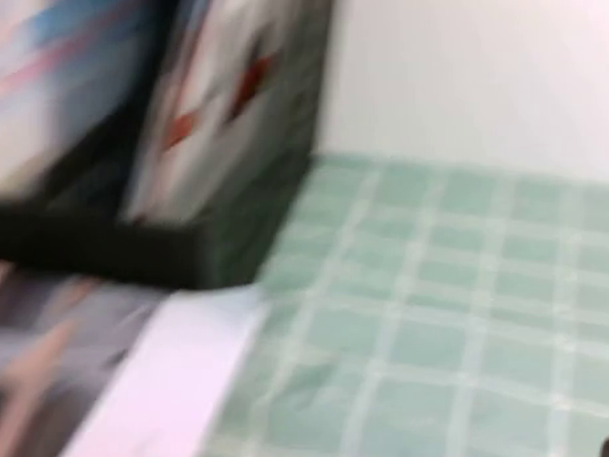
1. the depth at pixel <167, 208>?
I'd say 15.5 inches.
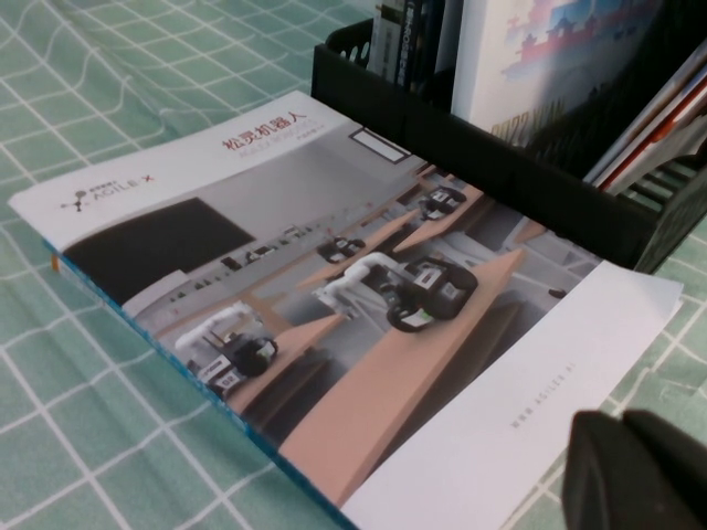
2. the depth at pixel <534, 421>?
I'd say 10.3 inches.
